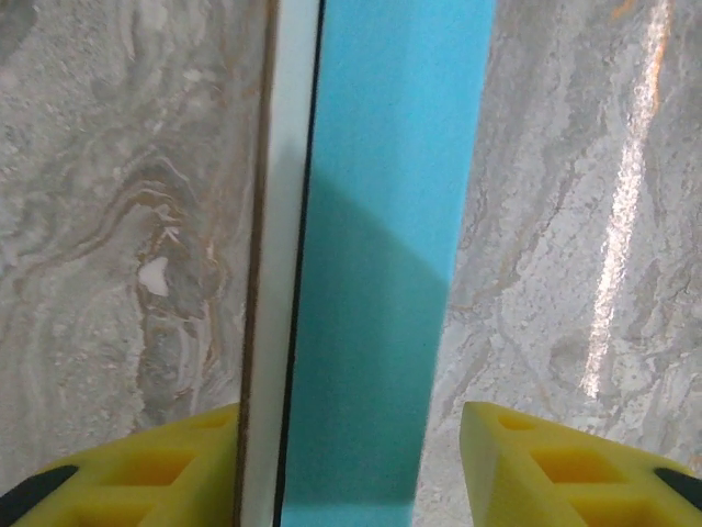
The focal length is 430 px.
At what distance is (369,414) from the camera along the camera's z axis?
3.07 inches

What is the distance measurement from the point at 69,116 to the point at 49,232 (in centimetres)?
6.5

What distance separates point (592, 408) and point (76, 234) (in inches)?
11.06

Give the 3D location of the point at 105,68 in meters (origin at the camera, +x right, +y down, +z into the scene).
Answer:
(-0.125, -0.098, 0.213)

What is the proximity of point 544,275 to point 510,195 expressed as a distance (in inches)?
1.53

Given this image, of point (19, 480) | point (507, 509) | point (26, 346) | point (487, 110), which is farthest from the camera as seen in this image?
point (19, 480)

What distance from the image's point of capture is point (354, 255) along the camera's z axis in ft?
0.24

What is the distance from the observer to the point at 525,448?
68mm

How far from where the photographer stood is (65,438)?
266 millimetres

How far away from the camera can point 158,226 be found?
0.22 meters

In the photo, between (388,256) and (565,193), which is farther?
(565,193)

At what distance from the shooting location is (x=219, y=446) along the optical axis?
0.07 meters

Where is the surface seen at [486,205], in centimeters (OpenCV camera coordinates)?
(5.8, -2.6, 19.2)

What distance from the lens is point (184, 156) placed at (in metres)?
0.21

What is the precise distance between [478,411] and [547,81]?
0.15 meters

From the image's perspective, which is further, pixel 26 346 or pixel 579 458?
pixel 26 346

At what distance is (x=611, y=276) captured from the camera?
0.19 metres
